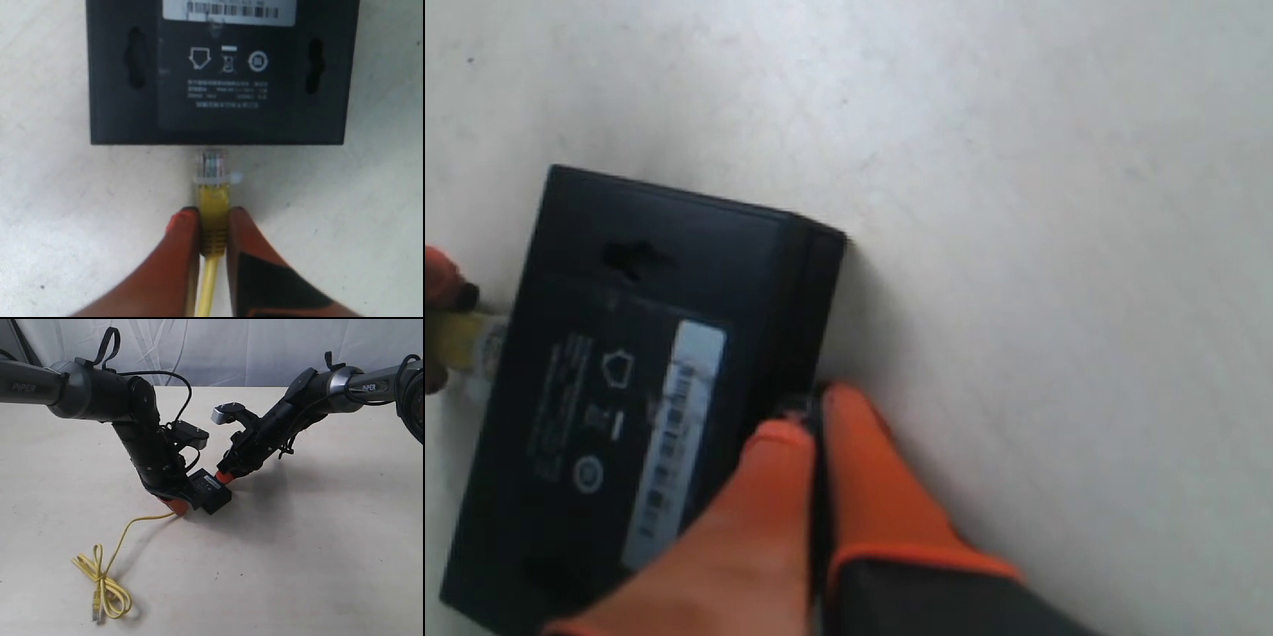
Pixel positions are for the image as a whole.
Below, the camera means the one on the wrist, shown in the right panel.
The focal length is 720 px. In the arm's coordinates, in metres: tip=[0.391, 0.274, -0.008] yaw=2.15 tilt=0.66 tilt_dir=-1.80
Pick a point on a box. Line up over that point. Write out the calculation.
Box: at (651, 371)
Where the gripper would land: (839, 439)
Gap right in the image ≈ -0.019 m
Gap up in the image ≈ 0.013 m
Image right, in the arm's axes = (cos(yaw), sin(yaw)) = (cos(2.15), sin(2.15)) = (-0.547, 0.837)
Image up, in the arm's axes = (-sin(yaw), cos(yaw)) = (-0.837, -0.547)
Move = gap right × image right + gap up × image up = -0.019 × (-0.547, 0.837) + 0.013 × (-0.837, -0.547) = (0.000, -0.023) m
New position = tip + move = (0.391, 0.274) + (0.000, -0.023) = (0.391, 0.251) m
Distance to move = √(0.000² + (-0.023)²) = 0.023 m
Already lined up (within 0.02 m)? 0.023 ≥ 0.02, so no
